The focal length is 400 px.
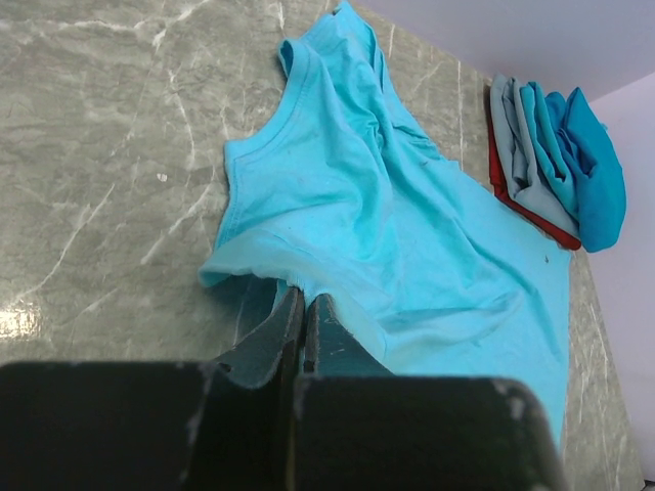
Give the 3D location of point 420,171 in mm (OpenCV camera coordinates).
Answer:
(112, -91, 476)

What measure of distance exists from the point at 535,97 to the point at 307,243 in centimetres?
49.0

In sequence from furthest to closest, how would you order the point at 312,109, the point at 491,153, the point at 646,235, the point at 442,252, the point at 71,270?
the point at 646,235
the point at 491,153
the point at 442,252
the point at 312,109
the point at 71,270

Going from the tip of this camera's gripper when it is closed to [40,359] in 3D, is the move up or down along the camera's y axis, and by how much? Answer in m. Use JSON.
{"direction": "down", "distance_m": 0.046}

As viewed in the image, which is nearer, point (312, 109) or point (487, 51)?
point (312, 109)

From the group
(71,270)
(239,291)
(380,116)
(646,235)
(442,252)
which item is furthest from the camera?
(646,235)

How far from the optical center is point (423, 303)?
1.409 feet

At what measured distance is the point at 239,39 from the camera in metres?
0.367

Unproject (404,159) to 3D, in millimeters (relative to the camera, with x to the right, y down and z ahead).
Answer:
(90, -102, 458)

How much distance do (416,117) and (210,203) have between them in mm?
316

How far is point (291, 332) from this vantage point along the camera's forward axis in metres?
0.099

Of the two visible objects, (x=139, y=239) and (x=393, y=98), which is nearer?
(x=139, y=239)

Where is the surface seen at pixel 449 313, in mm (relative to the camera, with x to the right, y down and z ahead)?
(136, 72, 440)

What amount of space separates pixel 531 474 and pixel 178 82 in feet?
1.156

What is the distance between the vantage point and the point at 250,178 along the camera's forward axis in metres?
0.330

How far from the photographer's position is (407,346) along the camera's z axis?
14.95 inches

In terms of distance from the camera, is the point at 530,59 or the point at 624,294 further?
the point at 624,294

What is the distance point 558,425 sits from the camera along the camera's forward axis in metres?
0.545

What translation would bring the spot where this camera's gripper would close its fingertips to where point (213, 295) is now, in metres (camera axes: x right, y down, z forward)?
(-0.077, 0.017, 0.146)

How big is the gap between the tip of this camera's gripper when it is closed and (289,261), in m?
0.130

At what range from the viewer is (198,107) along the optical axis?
324 millimetres

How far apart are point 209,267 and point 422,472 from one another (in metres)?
0.258

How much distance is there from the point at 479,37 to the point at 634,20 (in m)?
0.230

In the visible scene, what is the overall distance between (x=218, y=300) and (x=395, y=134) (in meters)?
0.280

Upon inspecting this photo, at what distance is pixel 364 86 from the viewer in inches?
16.30

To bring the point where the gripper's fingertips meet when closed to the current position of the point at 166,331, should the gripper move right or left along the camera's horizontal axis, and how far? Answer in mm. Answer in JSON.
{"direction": "left", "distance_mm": 102}

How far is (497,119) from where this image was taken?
61.2 centimetres
